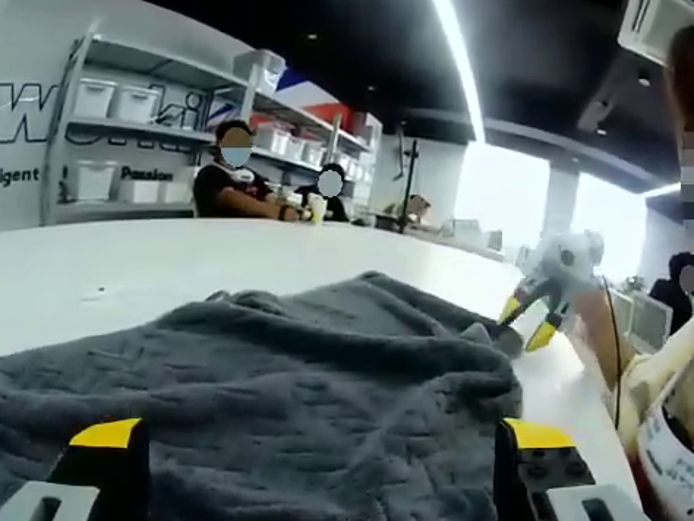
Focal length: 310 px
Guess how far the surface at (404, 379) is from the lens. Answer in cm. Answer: About 23.4 cm.
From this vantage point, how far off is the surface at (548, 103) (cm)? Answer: About 316.3 cm.
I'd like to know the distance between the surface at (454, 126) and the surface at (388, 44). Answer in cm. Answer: About 288.2 cm.
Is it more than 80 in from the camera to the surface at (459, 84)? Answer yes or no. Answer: Yes.
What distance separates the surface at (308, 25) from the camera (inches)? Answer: About 98.8 in.
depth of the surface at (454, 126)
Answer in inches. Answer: About 206.6 in.
